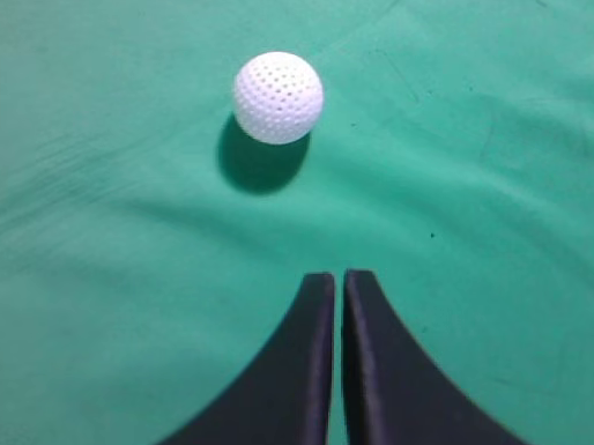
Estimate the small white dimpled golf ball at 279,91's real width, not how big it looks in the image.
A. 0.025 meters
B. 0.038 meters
B
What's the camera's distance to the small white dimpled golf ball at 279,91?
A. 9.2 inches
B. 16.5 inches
A
